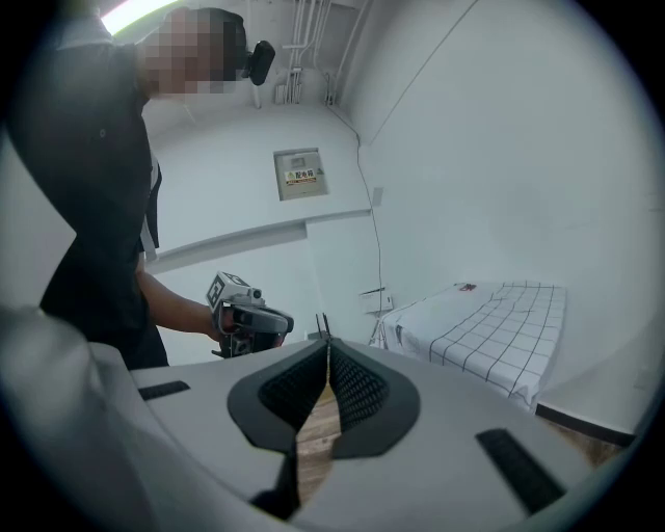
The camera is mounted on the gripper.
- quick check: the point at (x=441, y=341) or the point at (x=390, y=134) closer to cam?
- the point at (x=441, y=341)
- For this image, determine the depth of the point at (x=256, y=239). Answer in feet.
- approx. 4.5 feet
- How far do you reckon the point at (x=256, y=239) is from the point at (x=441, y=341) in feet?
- approx. 4.9 feet
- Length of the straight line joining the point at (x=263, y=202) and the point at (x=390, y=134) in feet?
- approx. 4.1 feet
